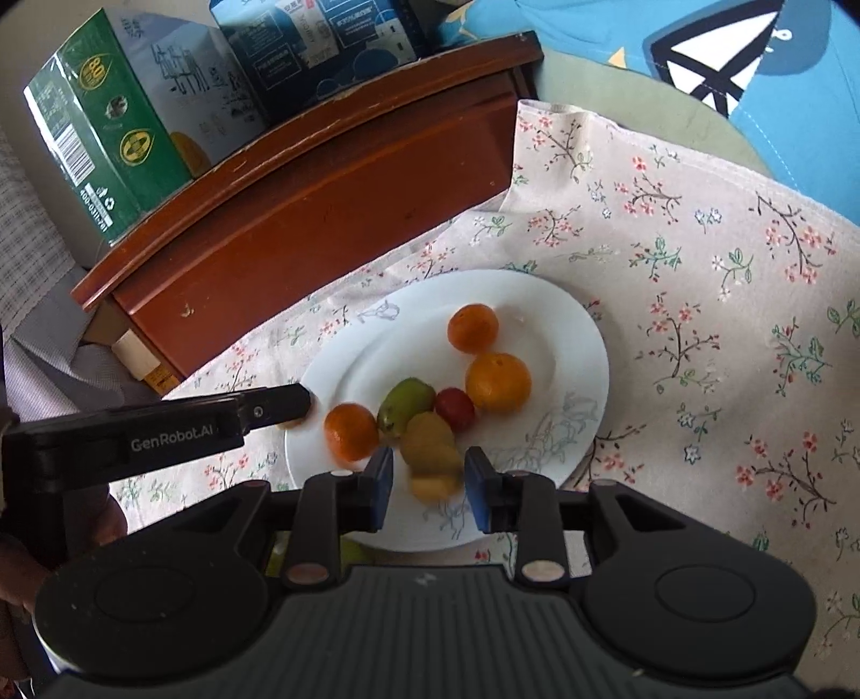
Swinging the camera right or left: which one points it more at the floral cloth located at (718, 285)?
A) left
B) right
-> B
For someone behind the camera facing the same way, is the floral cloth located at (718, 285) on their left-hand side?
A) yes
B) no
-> B
